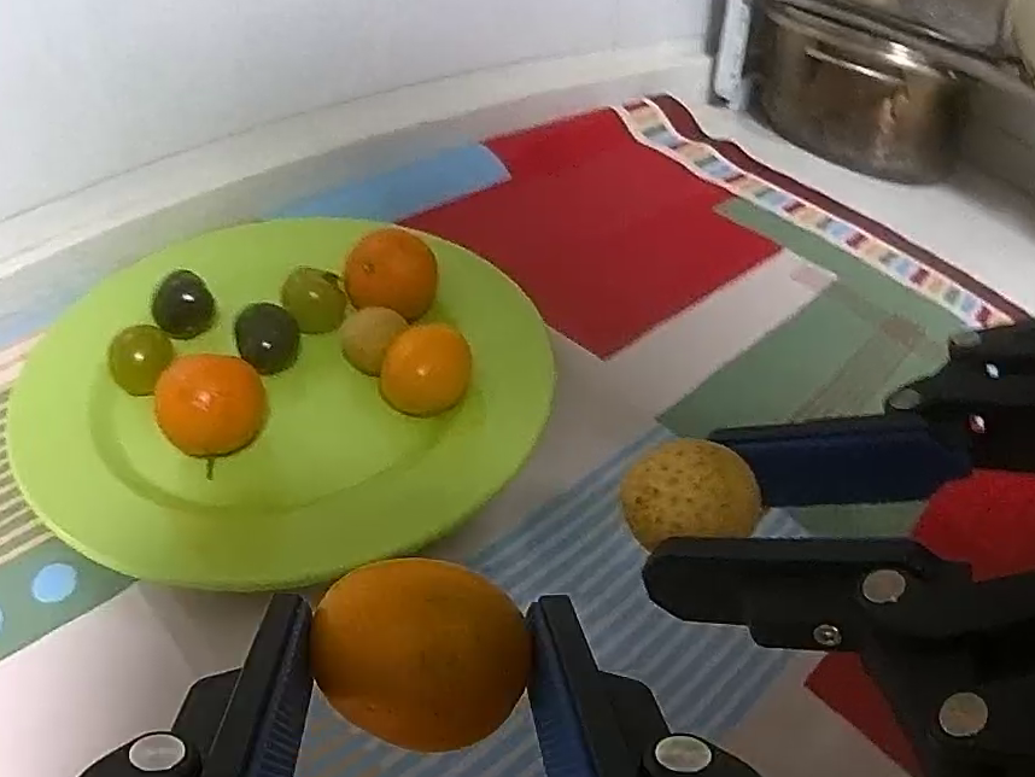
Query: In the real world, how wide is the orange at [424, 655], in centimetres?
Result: About 3.4 cm
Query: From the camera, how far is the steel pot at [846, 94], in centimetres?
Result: About 45.4 cm
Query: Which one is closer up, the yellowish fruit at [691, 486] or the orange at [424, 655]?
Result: The orange
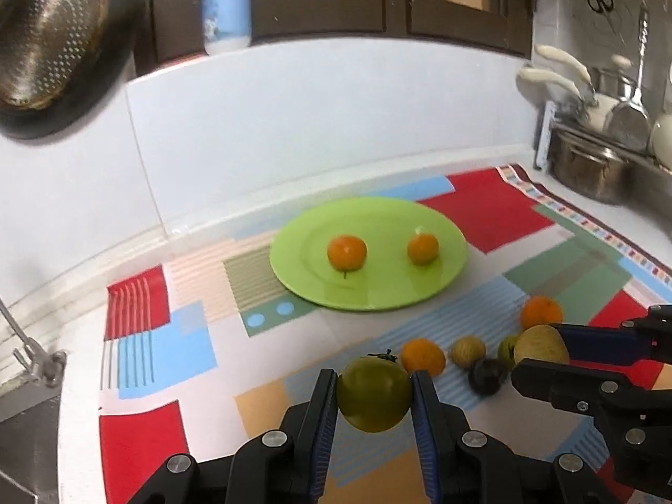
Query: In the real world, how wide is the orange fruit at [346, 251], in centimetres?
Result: About 4.0 cm
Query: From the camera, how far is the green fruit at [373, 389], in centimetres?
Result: About 10.6 cm
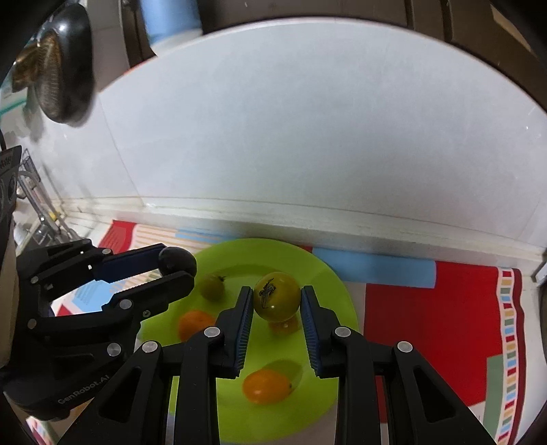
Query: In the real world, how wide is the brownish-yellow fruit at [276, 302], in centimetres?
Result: About 2.6 cm
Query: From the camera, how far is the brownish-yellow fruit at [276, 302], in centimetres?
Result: About 10.9 cm
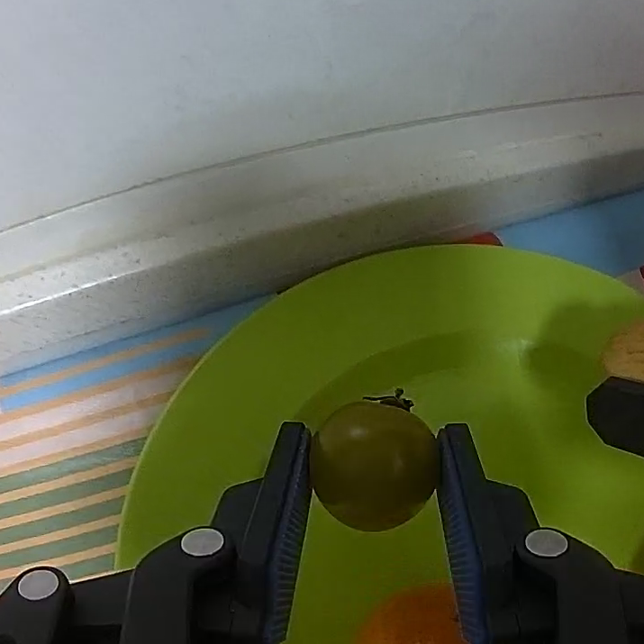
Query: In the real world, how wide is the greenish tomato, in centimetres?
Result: About 2.7 cm
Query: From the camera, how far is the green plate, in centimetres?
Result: About 18.5 cm
